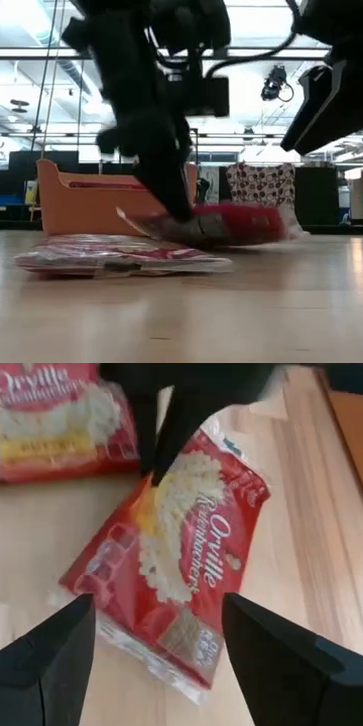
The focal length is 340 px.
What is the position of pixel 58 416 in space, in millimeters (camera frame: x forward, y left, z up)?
(215, 82, 86)

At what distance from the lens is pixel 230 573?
0.22 m

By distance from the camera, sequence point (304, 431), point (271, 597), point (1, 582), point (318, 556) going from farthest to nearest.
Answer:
point (304, 431), point (318, 556), point (271, 597), point (1, 582)

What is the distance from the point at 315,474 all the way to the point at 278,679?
27.4 centimetres

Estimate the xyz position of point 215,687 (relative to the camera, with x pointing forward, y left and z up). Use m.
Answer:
(0.206, -0.020, -0.086)

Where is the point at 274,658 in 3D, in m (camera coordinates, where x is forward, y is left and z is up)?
(0.079, -0.021, -0.026)

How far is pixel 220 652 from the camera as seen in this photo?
0.648 feet

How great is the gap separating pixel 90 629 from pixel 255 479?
0.670 feet

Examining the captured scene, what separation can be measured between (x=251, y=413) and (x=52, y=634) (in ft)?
0.97

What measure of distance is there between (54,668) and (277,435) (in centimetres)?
30.4

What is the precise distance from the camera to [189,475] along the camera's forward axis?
23.1cm

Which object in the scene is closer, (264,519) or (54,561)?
(54,561)

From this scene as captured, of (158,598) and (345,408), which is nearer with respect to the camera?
(158,598)

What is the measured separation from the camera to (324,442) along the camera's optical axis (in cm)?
34.0

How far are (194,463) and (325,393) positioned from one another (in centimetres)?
21.8

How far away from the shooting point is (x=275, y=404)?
0.33m

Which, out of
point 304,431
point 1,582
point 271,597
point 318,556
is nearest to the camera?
point 1,582

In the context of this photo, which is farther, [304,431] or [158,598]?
[304,431]

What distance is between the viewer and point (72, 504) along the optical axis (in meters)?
0.21

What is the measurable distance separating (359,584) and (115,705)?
21.4 centimetres

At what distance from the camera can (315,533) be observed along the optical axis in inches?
11.37

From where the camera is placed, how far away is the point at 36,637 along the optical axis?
0.224 feet

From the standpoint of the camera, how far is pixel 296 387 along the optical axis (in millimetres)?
358
